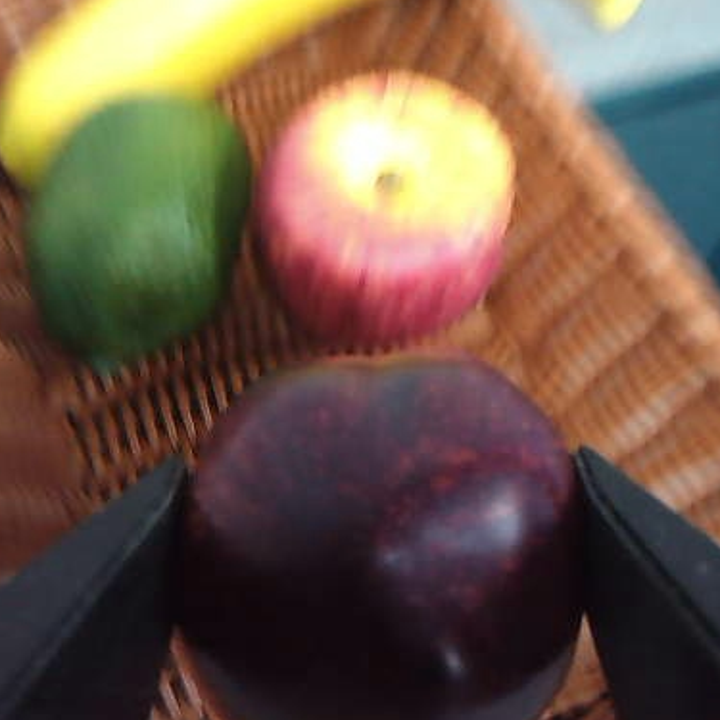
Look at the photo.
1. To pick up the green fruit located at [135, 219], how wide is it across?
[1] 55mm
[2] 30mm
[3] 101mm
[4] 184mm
[1]
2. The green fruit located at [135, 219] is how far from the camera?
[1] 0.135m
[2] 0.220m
[2]
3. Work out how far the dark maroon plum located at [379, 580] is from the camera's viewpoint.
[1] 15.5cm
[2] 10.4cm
[2]
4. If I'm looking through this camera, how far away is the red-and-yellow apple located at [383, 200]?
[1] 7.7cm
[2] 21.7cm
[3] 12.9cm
[2]
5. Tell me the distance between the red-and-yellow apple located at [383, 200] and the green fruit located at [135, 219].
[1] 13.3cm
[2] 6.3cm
[2]
